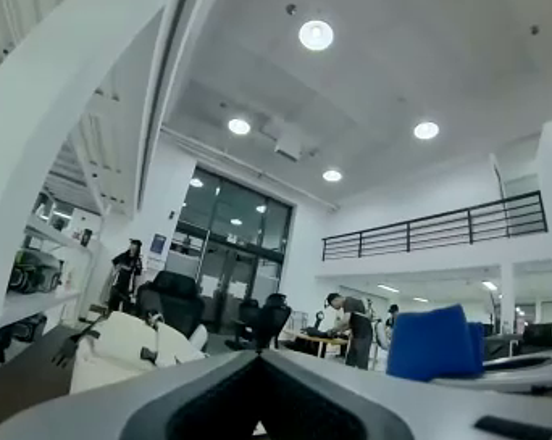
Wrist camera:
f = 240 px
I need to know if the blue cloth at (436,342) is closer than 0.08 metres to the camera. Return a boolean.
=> false
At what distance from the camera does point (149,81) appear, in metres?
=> ~1.54 metres
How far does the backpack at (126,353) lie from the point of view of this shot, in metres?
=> ~0.36 metres
